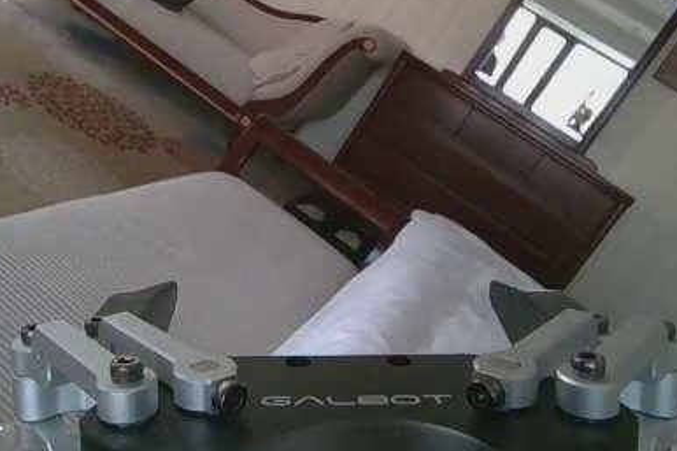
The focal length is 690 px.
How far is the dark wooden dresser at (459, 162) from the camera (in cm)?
297.5
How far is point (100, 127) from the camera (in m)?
2.688
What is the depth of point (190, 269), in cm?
113.8
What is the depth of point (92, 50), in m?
3.515
